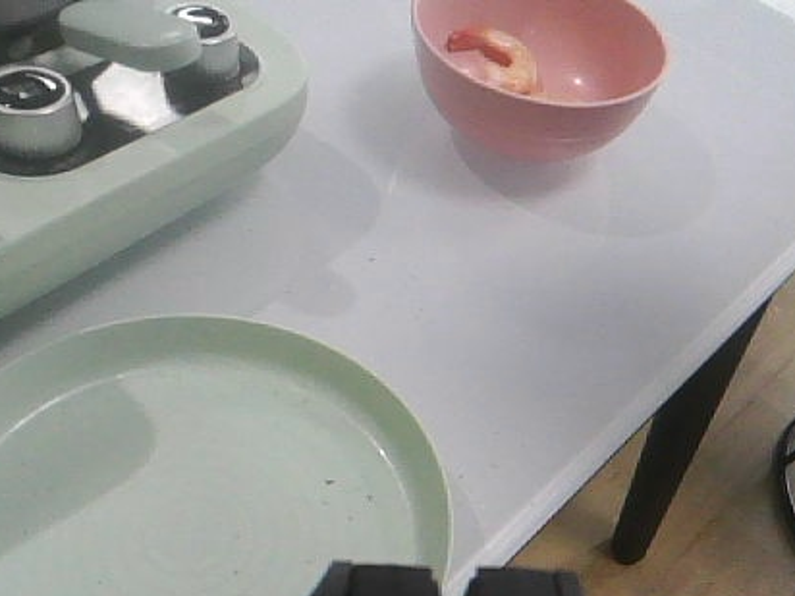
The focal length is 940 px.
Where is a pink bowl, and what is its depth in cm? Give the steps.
Position in the image: (601, 56)
Edge pixels: (423, 80), (658, 80)
Apparent size = 658 - 423 = 235 px
True size ≈ 12.3 cm
Distance from the camera = focal length × true size / apparent size = 940 × 12.3 / 235 = 49.2 cm
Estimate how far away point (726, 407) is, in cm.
155.2
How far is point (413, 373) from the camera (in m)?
0.41
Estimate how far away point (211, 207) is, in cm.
45.5
